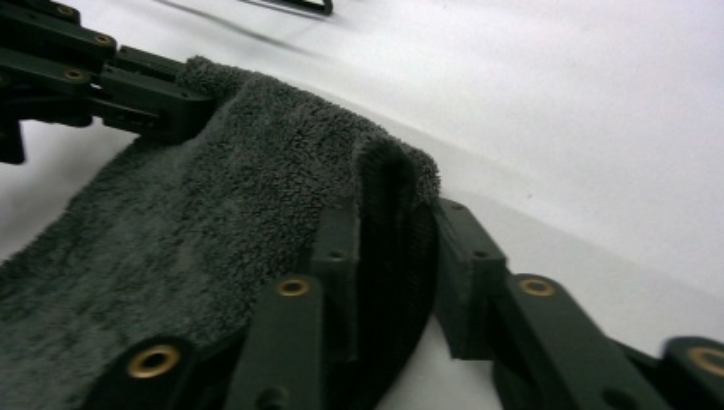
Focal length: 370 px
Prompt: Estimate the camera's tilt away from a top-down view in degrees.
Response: 34°

